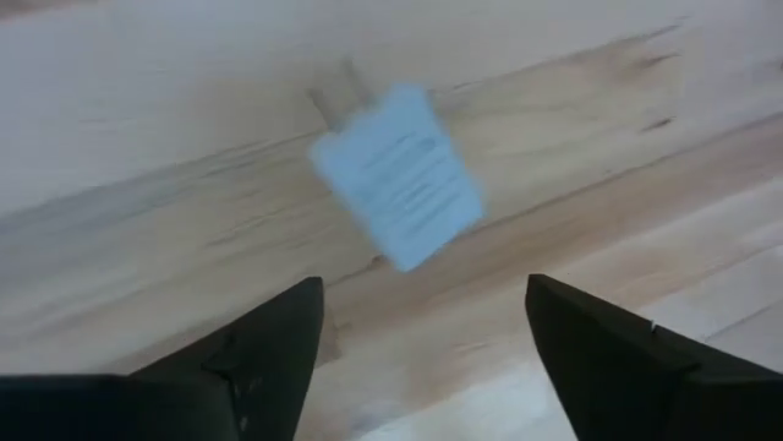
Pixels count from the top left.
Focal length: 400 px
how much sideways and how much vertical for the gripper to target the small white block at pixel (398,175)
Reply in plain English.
Centering the claw on the small white block at pixel (398,175) means moving it 0.9 cm to the left and 3.0 cm up.

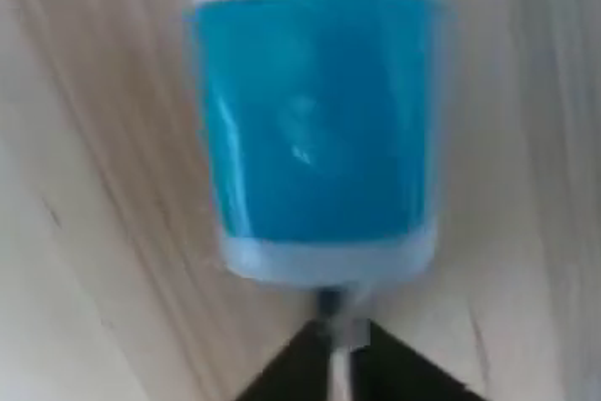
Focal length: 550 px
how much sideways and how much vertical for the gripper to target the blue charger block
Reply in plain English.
Centering the claw on the blue charger block means moving it 0.7 cm to the left and 4.5 cm up.

